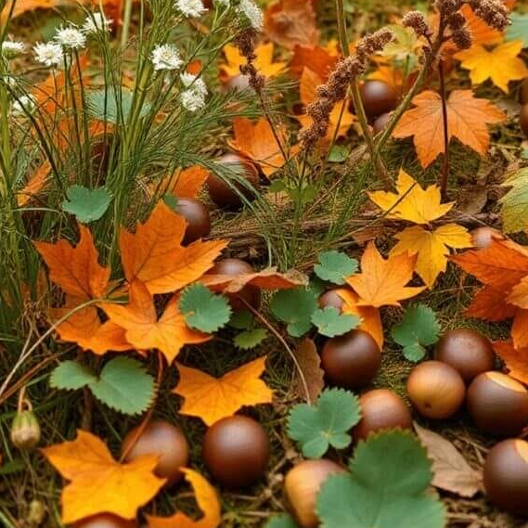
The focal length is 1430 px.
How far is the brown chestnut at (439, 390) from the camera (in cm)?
68.1
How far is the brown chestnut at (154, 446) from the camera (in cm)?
65.1
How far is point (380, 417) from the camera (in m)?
0.67
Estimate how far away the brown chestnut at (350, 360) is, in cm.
69.1
